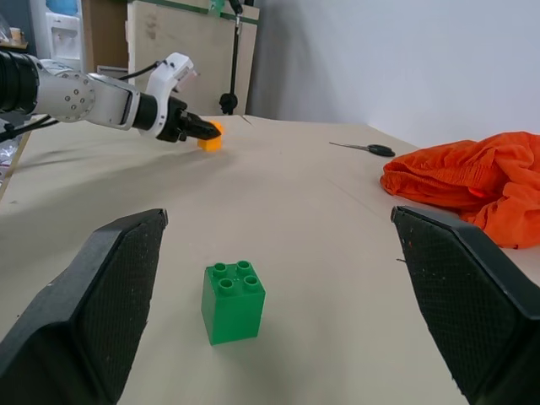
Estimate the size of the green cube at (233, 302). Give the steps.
Physical size ≈ 4.9 cm
Opposite edges: (229, 263), (237, 340)
Size in the image = √((237 − 229)² + (340 − 263)²) = 77 px
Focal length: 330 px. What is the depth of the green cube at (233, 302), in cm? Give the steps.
Distance = focal length × physical size ÷ size in the image = 330 × 4.9 ÷ 77 = 21.0 cm
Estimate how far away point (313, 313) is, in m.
0.25
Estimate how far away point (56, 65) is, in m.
0.34
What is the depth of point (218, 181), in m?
0.44
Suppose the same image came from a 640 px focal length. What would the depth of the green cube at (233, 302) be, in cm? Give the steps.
Distance = focal length × physical size ÷ size in the image = 640 × 4.9 ÷ 77 = 40.7 cm
